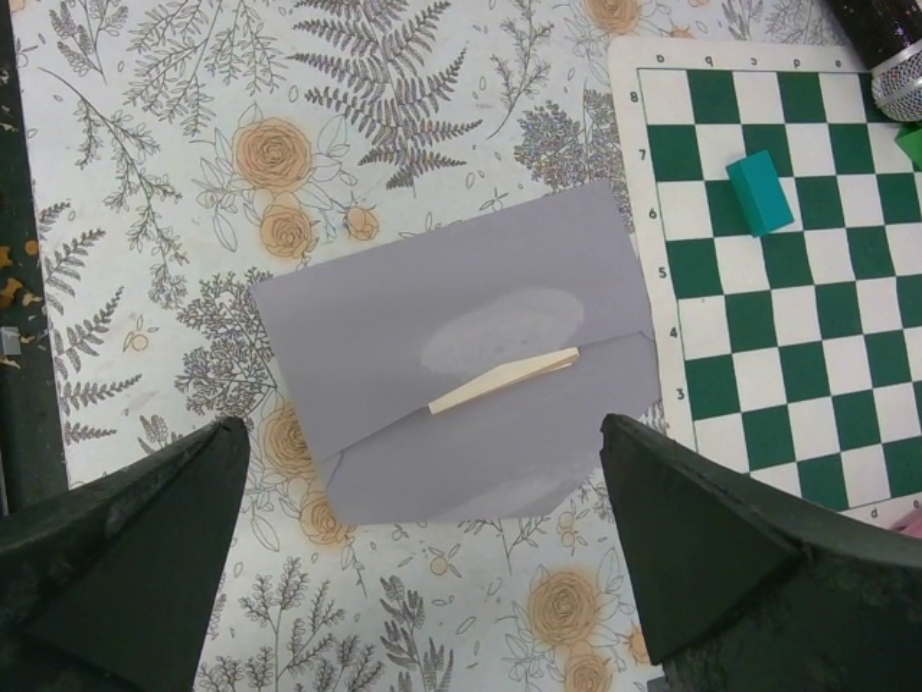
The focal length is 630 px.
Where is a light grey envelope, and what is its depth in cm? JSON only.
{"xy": [401, 317], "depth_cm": 33.2}
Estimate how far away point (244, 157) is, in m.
0.319
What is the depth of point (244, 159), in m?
0.319
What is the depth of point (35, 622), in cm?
7.0
